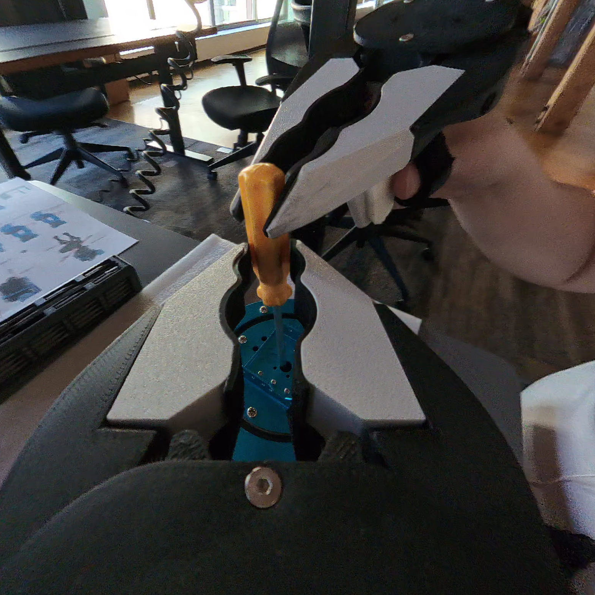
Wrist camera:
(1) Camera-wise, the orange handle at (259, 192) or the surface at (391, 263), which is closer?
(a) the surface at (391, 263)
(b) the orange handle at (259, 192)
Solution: b
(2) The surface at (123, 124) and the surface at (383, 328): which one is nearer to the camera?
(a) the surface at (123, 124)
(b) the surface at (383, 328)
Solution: b
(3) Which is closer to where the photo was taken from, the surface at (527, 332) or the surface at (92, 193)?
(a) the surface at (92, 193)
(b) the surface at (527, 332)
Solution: b
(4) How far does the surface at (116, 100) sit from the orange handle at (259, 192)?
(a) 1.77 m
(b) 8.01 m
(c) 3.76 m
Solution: c
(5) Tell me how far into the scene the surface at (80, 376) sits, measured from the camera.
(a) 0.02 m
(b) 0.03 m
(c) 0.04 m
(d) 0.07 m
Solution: d
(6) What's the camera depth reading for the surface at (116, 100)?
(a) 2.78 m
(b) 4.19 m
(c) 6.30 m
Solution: a
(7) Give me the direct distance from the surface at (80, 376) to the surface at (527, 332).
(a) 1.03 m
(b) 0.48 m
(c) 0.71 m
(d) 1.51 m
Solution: d
